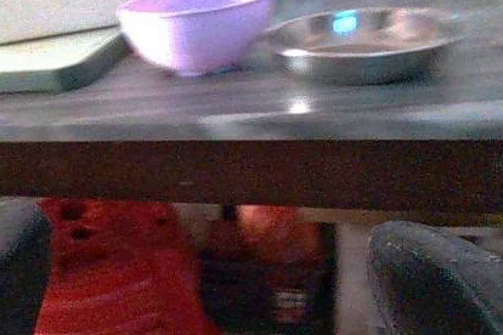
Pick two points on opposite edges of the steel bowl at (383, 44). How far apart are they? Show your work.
Real size ≈ 13.5 cm
Endpoints: (273, 52), (456, 40)
Apparent size = √((456 − 273)² + (52 − 40)²) = 183 px
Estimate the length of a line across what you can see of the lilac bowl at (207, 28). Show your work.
Real size ≈ 12.1 cm
Endpoints: (129, 41), (268, 18)
Apparent size = √((268 − 129)² + (41 − 18)²) = 141 px
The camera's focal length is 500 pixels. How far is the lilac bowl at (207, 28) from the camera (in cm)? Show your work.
Depth = focal length × real size / apparent size = 500 × 12.1 / 141 = 42.9 cm
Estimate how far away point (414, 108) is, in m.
0.332
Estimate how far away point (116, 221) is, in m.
0.752
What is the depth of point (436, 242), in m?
0.087
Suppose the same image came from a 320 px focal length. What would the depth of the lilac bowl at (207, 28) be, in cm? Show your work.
Depth = focal length × real size / apparent size = 320 × 12.1 / 141 = 27.5 cm
